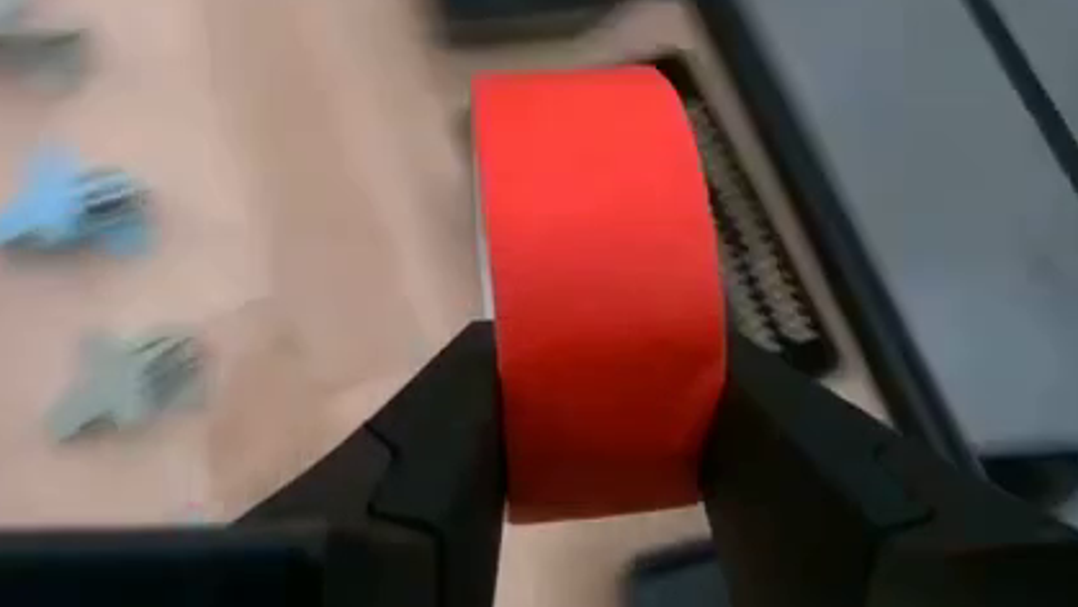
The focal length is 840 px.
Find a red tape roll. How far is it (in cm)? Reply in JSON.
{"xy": [598, 225], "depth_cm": 9.0}
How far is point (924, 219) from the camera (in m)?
1.353
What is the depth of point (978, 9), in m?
1.536
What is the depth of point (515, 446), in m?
0.090
